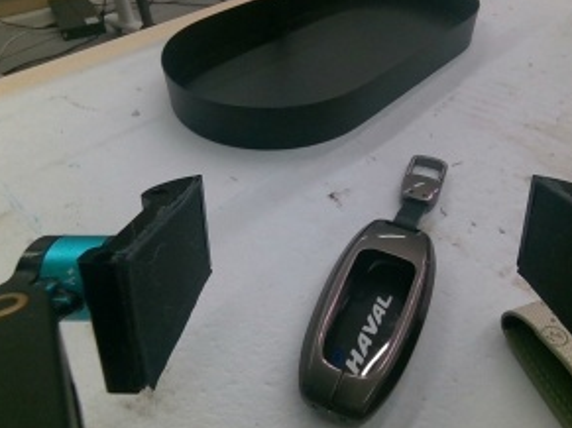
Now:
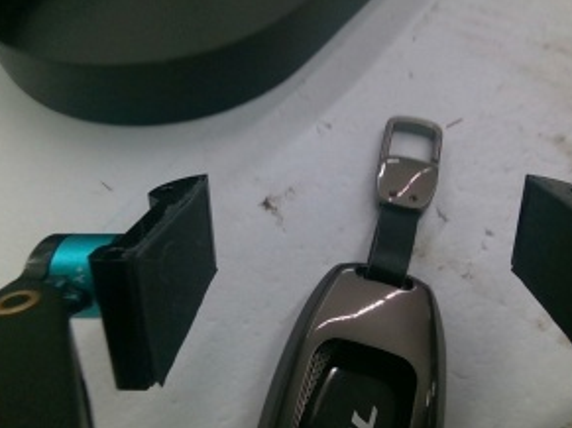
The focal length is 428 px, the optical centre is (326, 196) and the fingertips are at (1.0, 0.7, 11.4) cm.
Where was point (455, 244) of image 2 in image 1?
[450, 227]
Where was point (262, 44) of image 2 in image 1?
[337, 106]
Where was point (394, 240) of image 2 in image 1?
[410, 212]
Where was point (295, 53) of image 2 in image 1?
[356, 116]
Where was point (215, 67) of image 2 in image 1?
[308, 116]
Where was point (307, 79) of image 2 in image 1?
[362, 132]
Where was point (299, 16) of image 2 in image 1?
[361, 93]
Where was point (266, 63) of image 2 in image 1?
[338, 118]
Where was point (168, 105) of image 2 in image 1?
[275, 136]
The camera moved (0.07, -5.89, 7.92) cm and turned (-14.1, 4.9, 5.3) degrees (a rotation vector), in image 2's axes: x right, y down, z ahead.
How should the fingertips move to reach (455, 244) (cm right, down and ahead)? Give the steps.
Same point in image 1: (450, 227)
Lens distortion: small
With the camera's turn undone = (450, 227) rotated by (14.1, -4.9, -5.3) degrees = (410, 111)
Parallax in y = 111 - 244 = -133 px
Pixels from centre = 111 - 196 = -85 px
Depth = (focal length × move down - pixels from centre × move ahead) / parallax = (428 × (-5.89) - (-85) × 7.92) / (-133) = (-2520.92 - (-673.2)) / (-133) = -1847.72 / (-133) = 13.9 cm
Right of the camera = (x - centre x) × depth / focal length = (455 - 326) × 13.9 / 428 = 4.2 cm
Down from the camera = (y - centre y) × depth / focal length = (244 - 196) × 13.9 / 428 = 1.6 cm
Offset = (right, down, depth) - fingertips = (4.2, 1.6, 13.9) - (1.0, 0.7, 11.4) = (3.2, 0.9, 2.5) cm
Between the fingers? no
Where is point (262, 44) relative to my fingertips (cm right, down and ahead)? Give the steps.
Same point in image 1: (337, 106)
Lens distortion: small
With the camera's turn undone = (337, 106) rotated by (14.1, -4.9, -5.3) degrees = (285, -12)
Parallax in y = -12 - 44 = -56 px
Pixels from centre = -12 - 196 = -208 px
Depth = (focal length × move down - pixels from centre × move ahead) / parallax = (428 × (-5.89) - (-208) × 7.92) / (-56) = (-2520.92 - (-1647.36)) / (-56) = -873.56 / (-56) = 15.6 cm
Right of the camera = (x - centre x) × depth / focal length = (262 - 326) × 15.6 / 428 = -2.3 cm
Down from the camera = (y - centre y) × depth / focal length = (44 - 196) × 15.6 / 428 = -5.5 cm
Offset = (right, down, depth) - fingertips = (-2.3, -5.5, 15.6) - (1.0, 0.7, 11.4) = (-3.3, -6.2, 4.2) cm
Between the fingers? no
